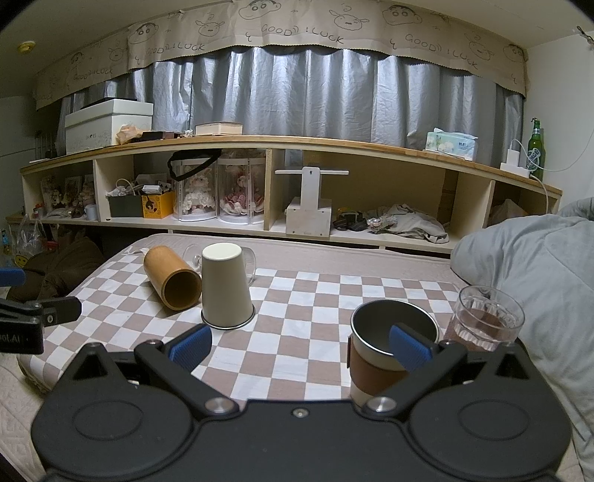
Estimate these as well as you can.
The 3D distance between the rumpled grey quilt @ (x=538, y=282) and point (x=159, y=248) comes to 724 mm.
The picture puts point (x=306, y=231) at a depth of 803 mm.
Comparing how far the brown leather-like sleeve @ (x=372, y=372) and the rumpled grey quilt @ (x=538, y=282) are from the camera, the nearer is the brown leather-like sleeve.
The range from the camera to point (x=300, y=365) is 316 mm.
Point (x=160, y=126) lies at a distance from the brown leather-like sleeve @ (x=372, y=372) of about 1203 mm.
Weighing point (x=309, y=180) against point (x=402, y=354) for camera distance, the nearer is point (x=402, y=354).
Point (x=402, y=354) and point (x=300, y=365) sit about 226 mm from each other.
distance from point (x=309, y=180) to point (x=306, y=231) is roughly 150 mm
